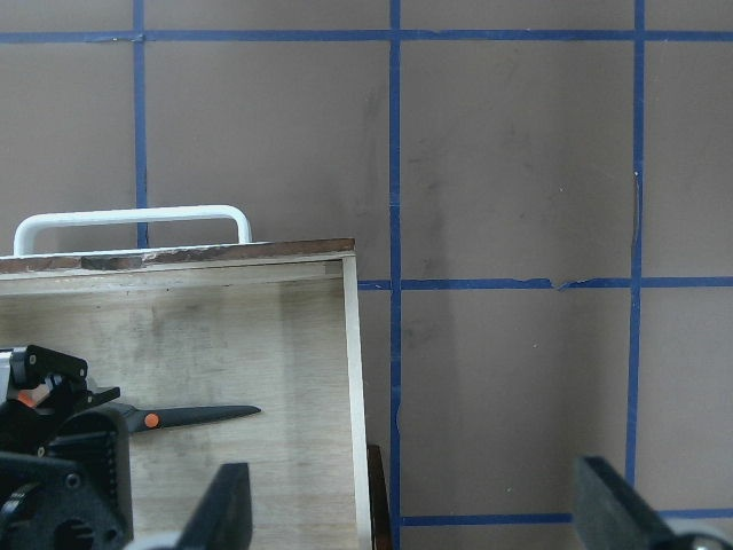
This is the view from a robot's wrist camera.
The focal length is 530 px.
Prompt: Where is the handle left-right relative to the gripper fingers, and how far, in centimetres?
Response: Left by 25.2 cm

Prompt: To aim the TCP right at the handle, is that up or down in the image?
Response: Up

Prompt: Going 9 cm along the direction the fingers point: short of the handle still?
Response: Yes

